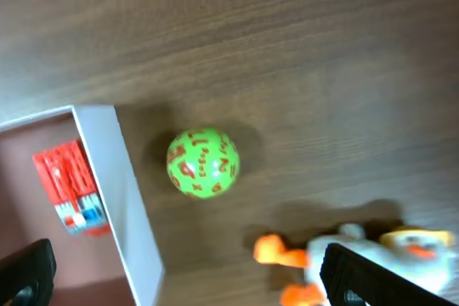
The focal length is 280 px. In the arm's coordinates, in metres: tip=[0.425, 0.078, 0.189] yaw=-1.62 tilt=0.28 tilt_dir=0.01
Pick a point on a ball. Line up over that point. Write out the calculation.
Ball: at (201, 152)
Spot straight below the gripper: (196, 170)
Gap right in the picture: about 0.004 m
Gap up in the picture: about 0.015 m
Picture right, in the arm's axes = (cos(yaw), sin(yaw)) = (cos(-1.62), sin(-1.62)) = (-0.049, -0.999)
Picture up, in the arm's axes = (-sin(yaw), cos(yaw)) = (0.999, -0.049)
Move = gap right * picture right + gap up * picture up = 0.004 * (-0.049, -0.999) + 0.015 * (0.999, -0.049) = (0.015, -0.005) m
Target = tip + move = (0.425, 0.078) + (0.015, -0.005) = (0.440, 0.073) m
Distance to move = sqrt(0.015^2 + (-0.005)^2) = 0.016 m
Lined up to begin with (within 0.02 m)? 0.016 < 0.02, so yes
